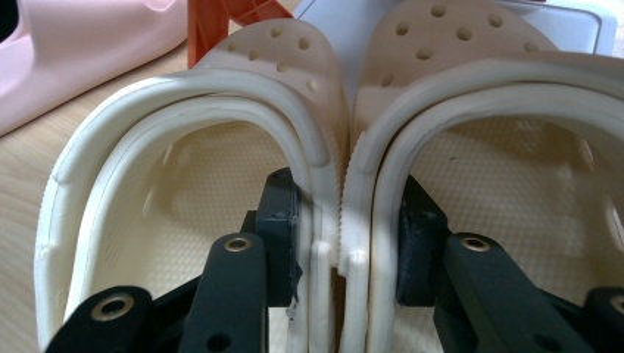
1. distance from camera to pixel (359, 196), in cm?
Somewhere near 8.2 centimetres.
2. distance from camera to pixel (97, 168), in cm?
Somewhere near 10.0 centimetres.
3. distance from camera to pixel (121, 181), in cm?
Somewhere near 10.7 centimetres.
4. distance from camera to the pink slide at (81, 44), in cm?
Somewhere near 26.1 centimetres.
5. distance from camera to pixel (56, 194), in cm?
Somewhere near 9.6 centimetres.
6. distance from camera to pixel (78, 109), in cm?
Somewhere near 28.1 centimetres.
